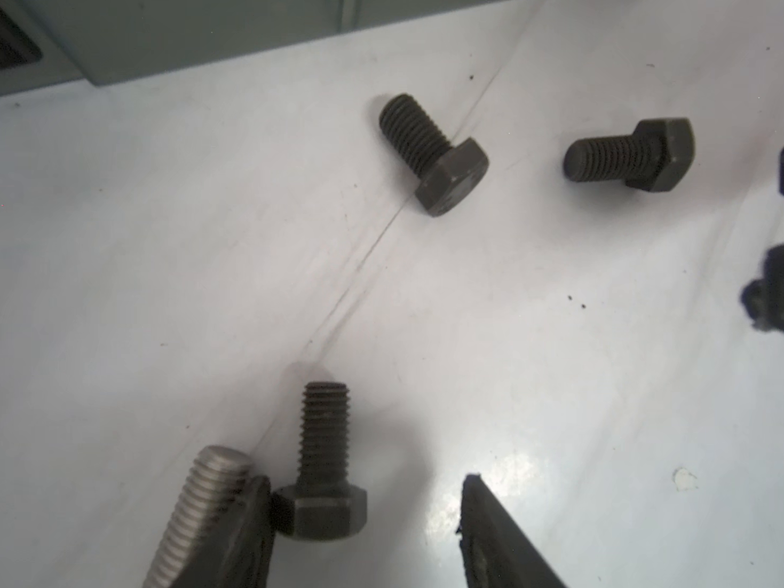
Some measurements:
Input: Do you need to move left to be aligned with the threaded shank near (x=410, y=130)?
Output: no
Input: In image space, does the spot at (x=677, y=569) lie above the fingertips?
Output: no
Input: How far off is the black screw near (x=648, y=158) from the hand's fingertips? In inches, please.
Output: 5.2 inches
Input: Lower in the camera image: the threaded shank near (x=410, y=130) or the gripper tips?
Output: the gripper tips
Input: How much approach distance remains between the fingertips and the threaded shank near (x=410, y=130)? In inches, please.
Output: 2.1 inches
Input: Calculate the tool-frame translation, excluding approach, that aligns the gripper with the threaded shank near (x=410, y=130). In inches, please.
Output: right: 0.6 inches, up: 3.2 inches
